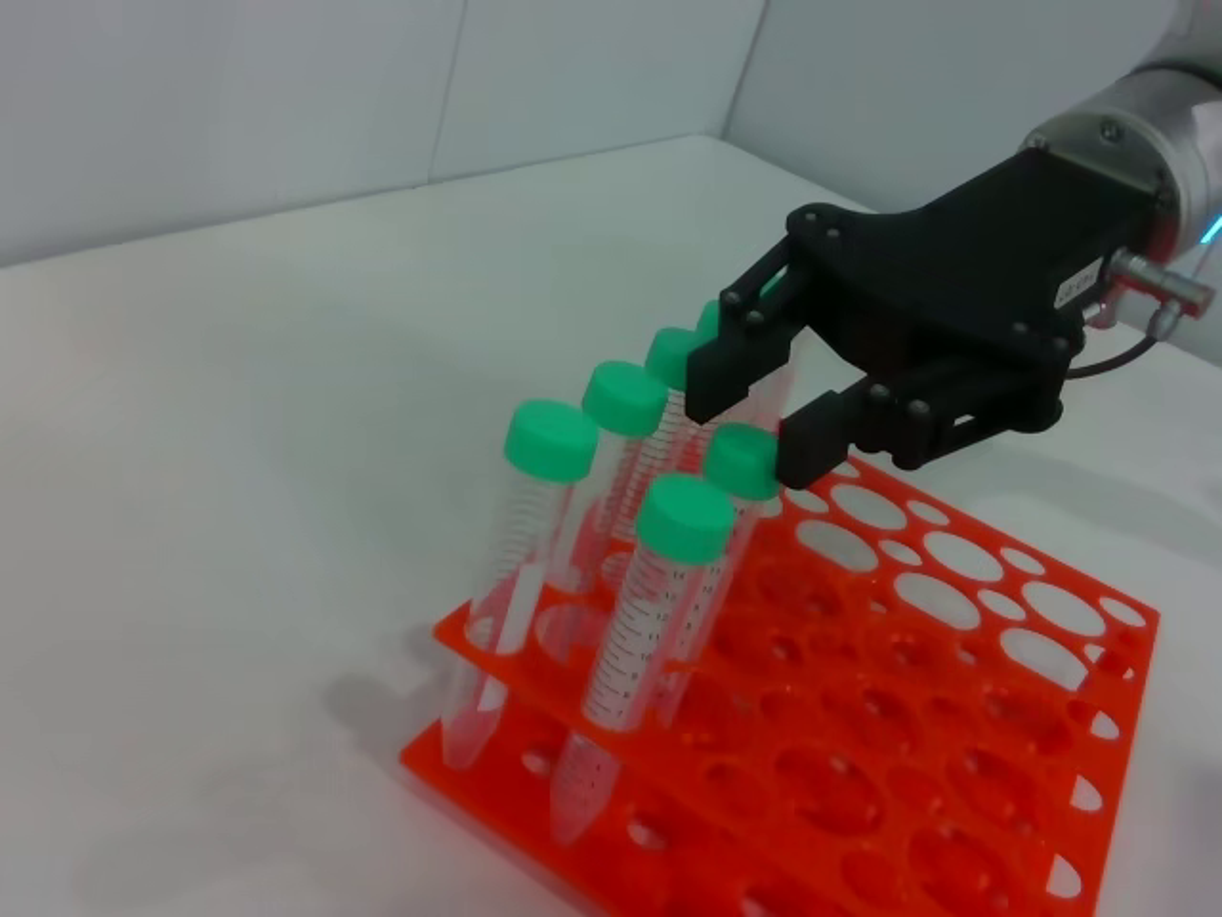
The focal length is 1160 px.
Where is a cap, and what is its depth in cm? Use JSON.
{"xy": [743, 459], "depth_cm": 28.9}
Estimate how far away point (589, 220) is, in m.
0.737
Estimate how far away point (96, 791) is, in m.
0.291
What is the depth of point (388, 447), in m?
0.456
